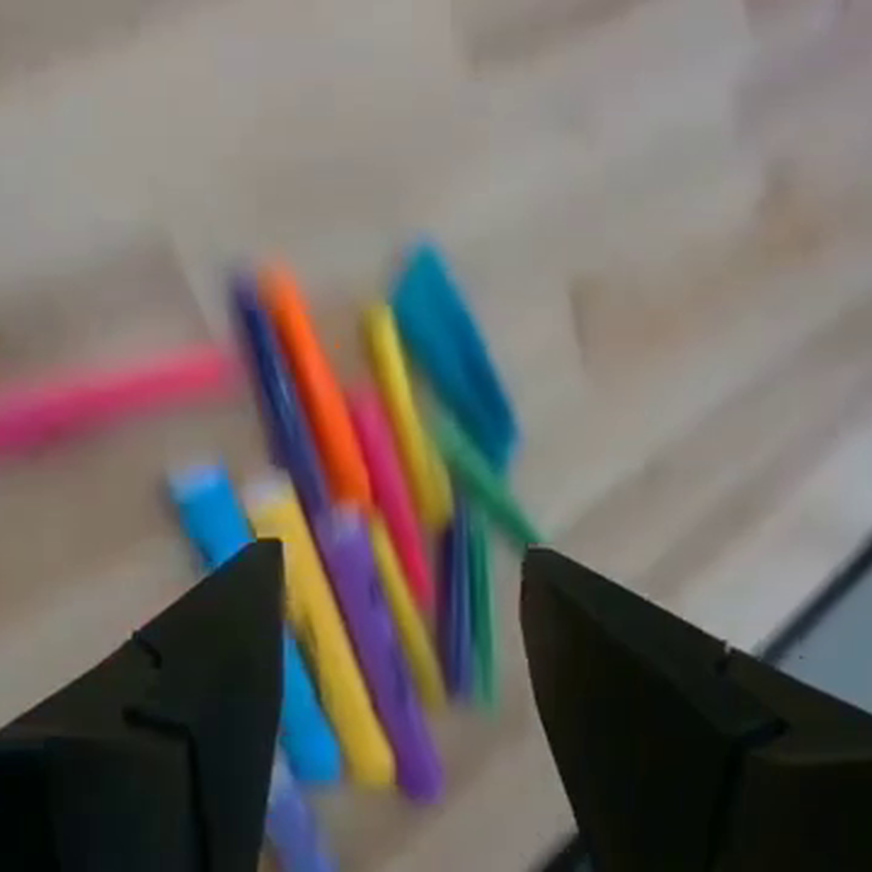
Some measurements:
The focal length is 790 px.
Side of the gripper the yellow marker @ (272, 507) is on (as seen in the image): left
To reach the yellow marker @ (272, 507), the yellow-orange marker @ (417, 451) would have to move horizontally in the image, toward the left.
From the yellow marker @ (272, 507), the spot where the pink marker @ (374, 434) is lies, in the camera's frame, 0.033 m to the right, 0.023 m up and 0.020 m forward.
